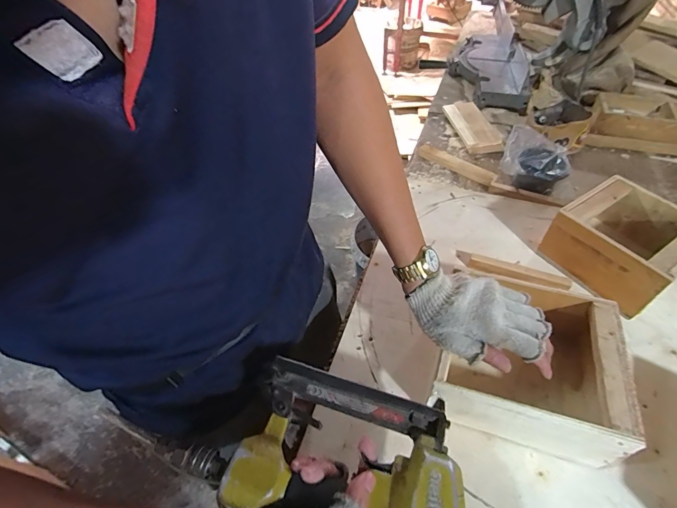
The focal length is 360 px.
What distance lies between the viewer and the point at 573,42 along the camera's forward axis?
3.156 ft

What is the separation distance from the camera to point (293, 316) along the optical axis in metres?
0.49

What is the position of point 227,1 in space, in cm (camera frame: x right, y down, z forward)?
(-6.4, -14.5, 20.8)

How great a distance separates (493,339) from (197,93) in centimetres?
35.7

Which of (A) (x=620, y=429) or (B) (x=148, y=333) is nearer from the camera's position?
(B) (x=148, y=333)

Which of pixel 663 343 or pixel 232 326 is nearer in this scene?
pixel 232 326

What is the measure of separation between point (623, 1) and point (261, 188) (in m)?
1.16

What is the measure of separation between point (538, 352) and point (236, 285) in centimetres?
31.2

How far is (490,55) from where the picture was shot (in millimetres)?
1162

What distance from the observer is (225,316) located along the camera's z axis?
348 millimetres

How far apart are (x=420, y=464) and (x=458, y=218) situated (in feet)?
1.56

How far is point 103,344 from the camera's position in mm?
301

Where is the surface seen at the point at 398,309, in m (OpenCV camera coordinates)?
(0.093, 0.086, 0.561)

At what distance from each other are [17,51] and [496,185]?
0.78 m

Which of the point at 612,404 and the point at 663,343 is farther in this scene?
the point at 663,343

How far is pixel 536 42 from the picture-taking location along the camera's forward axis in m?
1.10

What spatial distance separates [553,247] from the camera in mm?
590

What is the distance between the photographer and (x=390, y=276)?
2.006 ft

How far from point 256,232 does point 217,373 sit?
19.0 cm

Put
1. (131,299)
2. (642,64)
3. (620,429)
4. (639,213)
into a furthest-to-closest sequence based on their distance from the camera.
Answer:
(642,64)
(639,213)
(620,429)
(131,299)

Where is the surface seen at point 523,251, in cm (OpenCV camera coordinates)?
(32.9, -0.4, 63.1)

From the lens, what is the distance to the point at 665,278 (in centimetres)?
46.2

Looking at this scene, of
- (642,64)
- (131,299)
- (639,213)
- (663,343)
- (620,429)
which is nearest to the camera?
(131,299)
